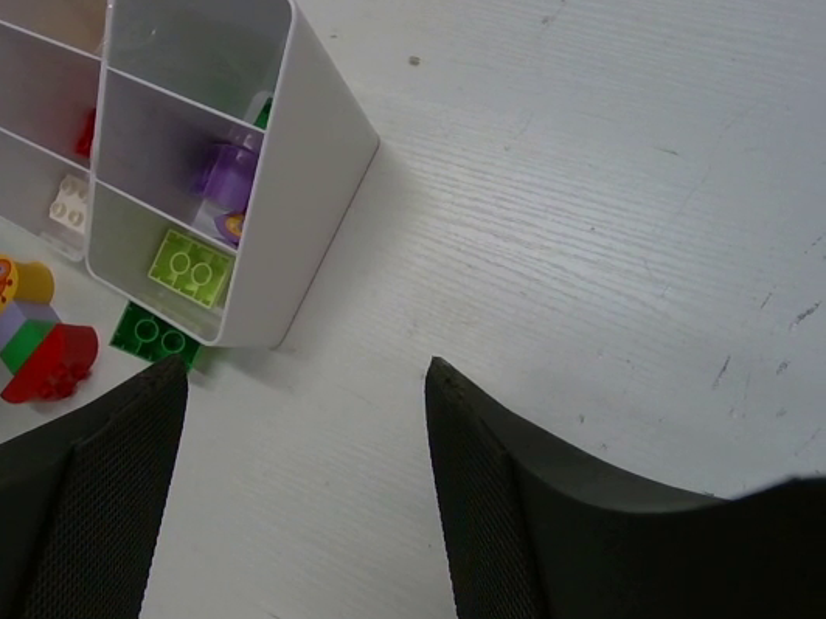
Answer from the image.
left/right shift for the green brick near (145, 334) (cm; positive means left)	10.0
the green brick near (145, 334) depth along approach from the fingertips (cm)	12.4
